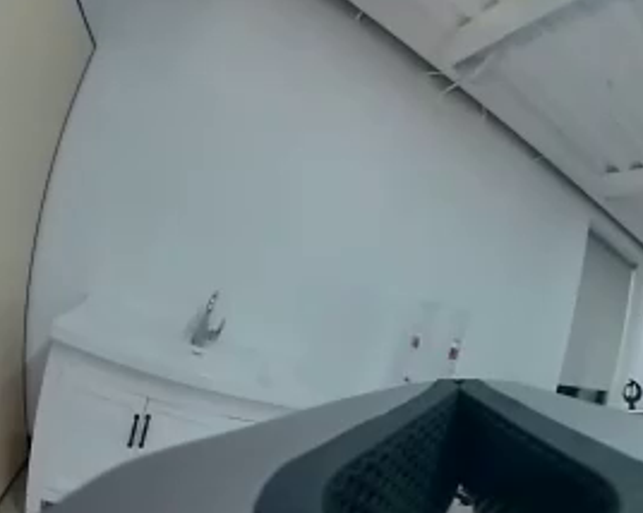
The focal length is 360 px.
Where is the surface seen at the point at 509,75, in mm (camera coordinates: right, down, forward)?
(1229, -1262, 2044)

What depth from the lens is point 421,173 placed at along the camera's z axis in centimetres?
218.3

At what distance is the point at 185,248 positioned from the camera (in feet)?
5.80

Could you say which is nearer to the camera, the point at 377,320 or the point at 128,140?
the point at 128,140

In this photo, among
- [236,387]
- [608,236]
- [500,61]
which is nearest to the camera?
[236,387]

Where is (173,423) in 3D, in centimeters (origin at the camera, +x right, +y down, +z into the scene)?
(-54.1, 58.1, 129.6)

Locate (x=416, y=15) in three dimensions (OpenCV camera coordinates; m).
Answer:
(0.493, -1.489, 1.890)

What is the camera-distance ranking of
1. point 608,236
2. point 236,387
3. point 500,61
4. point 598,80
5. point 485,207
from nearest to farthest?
1. point 236,387
2. point 598,80
3. point 500,61
4. point 485,207
5. point 608,236

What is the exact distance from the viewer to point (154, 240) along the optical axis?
1724mm

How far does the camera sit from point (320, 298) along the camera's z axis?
78.37 inches

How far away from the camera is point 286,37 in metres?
1.87

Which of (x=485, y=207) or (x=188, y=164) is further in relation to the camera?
(x=485, y=207)

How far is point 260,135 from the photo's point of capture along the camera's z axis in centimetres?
185.7

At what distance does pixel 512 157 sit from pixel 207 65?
2.20 m

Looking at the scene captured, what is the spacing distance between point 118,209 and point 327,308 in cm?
111.3

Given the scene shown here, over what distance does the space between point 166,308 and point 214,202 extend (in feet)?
1.74

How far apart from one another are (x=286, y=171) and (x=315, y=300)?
0.69 m

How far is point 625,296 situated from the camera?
11.398 ft

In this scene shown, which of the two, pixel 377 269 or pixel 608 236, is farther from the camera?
pixel 608 236

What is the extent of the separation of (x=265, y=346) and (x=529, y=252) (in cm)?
206.1

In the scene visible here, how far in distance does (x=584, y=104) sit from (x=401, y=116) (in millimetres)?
1340

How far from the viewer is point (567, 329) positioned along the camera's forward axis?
2.74m

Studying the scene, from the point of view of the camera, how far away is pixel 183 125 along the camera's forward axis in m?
1.74
